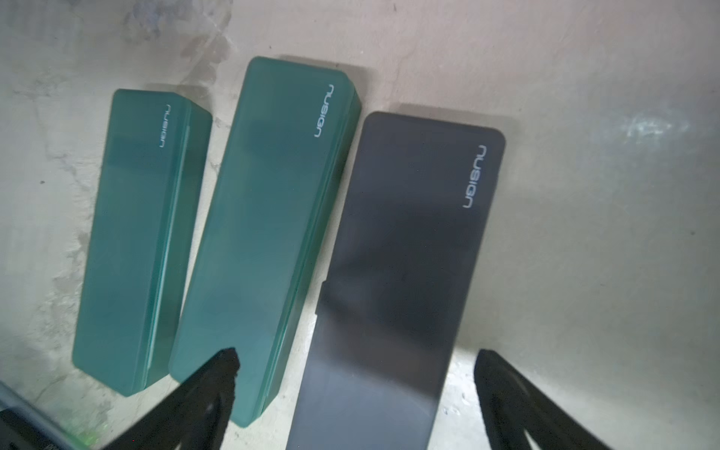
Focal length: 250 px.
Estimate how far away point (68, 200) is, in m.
0.242
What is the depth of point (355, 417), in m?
0.130
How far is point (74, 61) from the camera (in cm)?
24.7
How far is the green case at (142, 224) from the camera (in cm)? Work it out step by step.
Real size ≈ 19.7 cm
Edge pixels: (115, 390), (165, 92)
Size in pixels = √((165 - 115)² + (390 - 92)²) = 302 px
Depth = focal length · real size / size in pixels = 250 · 19.7 / 302 = 16.3 cm
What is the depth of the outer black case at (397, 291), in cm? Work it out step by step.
Real size ≈ 6.9 cm
Edge pixels: (328, 273), (463, 308)
Size in pixels = √((463 - 328)² + (308 - 273)²) = 139 px
Depth = focal length · real size / size in pixels = 250 · 6.9 / 139 = 12.4 cm
